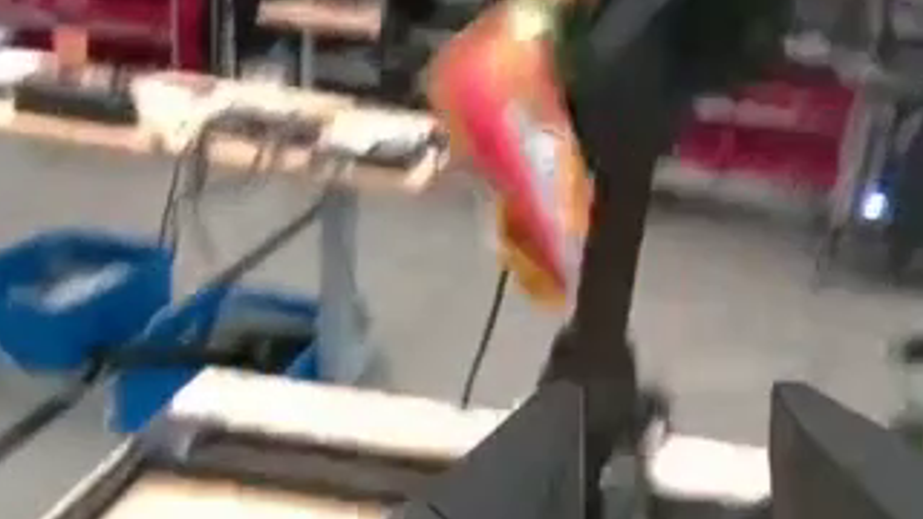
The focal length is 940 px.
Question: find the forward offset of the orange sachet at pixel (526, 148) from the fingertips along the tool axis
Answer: 6.7 centimeters

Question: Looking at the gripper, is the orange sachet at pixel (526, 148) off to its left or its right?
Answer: left

